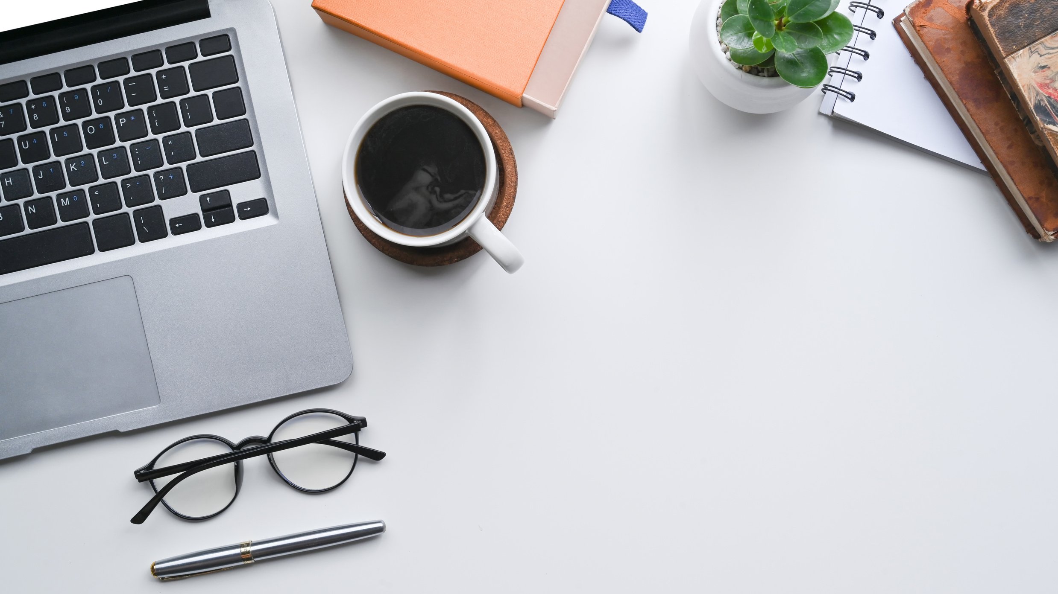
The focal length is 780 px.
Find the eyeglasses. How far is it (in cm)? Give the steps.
Location: (286, 450)
Endpoints: (138, 480), (385, 452)
Apparent size = sqrt((385 - 138)**2 + (480 - 452)**2) = 249 px
Real size ~ 14.9 cm
Depth = focal length * real size / apparent size = 780 * 14.9 / 249 = 46.7 cm
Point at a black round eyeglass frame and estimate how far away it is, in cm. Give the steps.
Location: (251, 452)
Endpoints: (136, 480), (365, 425)
Apparent size = sqrt((365 - 136)**2 + (480 - 425)**2) = 236 px
Real size ~ 13.6 cm
Depth = focal length * real size / apparent size = 780 * 13.6 / 236 = 44.9 cm
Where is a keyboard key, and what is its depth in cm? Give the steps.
Location: (223, 171)
Endpoints: (187, 180), (257, 164)
Apparent size = sqrt((257 - 187)**2 + (180 - 164)**2) = 72 px
Real size ~ 4.0 cm
Depth = focal length * real size / apparent size = 780 * 4.0 / 72 = 43.3 cm
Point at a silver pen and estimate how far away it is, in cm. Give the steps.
Location: (262, 550)
Endpoints: (150, 573), (385, 524)
Apparent size = sqrt((385 - 150)**2 + (573 - 524)**2) = 240 px
Real size ~ 14.0 cm
Depth = focal length * real size / apparent size = 780 * 14.0 / 240 = 45.5 cm
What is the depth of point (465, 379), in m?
0.467
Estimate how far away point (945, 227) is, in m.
0.472
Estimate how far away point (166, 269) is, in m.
0.440
